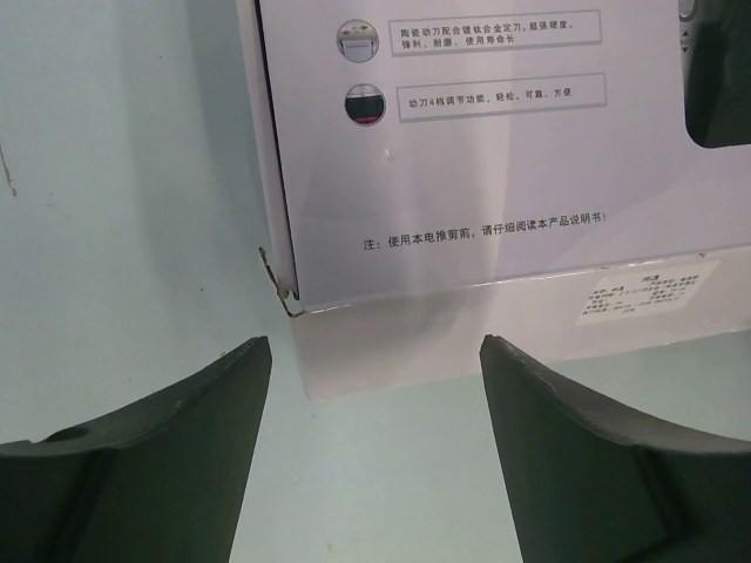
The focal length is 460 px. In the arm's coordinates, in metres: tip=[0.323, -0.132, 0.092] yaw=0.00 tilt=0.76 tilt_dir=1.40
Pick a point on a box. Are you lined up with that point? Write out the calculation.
Box: pixel (525, 173)
Going straight down, the gripper lands at: (373, 339)
Error right in the picture ~ 0.046 m
Error up in the picture ~ 0.052 m
Picture right, in the arm's axes = (cos(yaw), sin(yaw)) = (cos(0.00), sin(0.00)) = (1.000, 0.000)
Picture up, in the arm's axes = (-sin(yaw), cos(yaw)) = (0.000, 1.000)
Move = error right * picture right + error up * picture up = 0.046 * (1.000, 0.000) + 0.052 * (0.000, 1.000) = (0.046, 0.052) m
New position = tip + move = (0.323, -0.132) + (0.046, 0.052) = (0.369, -0.080) m
Distance to move = sqrt(0.046**2 + 0.052**2) = 0.069 m
Lined up (within 0.02 m)? 0.069 >= 0.02, so no
